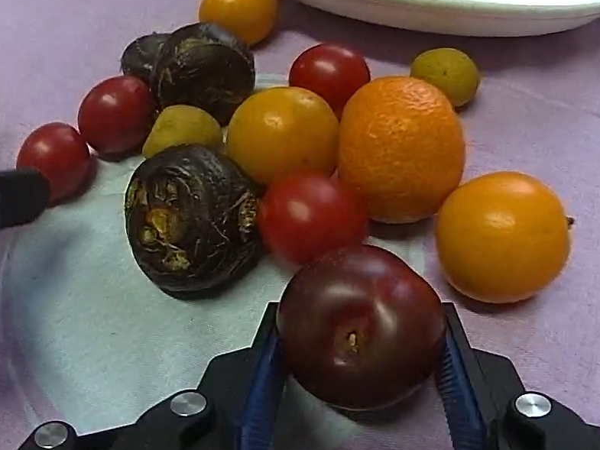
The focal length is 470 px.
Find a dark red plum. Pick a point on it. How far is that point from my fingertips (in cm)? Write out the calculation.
Where the fingertips would meet: at (366, 327), depth ≈ 12.9 cm
Dark red plum: at (361, 327), depth ≈ 9.4 cm
Forward = object depth - fingertip depth = 9.4 - 12.9 = -3.5 cm
Right of the fingertips ≈ -0.1 cm
Down from the fingertips ≈ -1.0 cm
Straight-line distance = √(forward² + right² + down²) = √((-3.5)² + (-0.1)² + (-1.0)²) = 3.6 cm
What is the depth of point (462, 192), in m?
0.13
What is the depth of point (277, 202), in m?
0.12
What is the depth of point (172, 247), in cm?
12.4
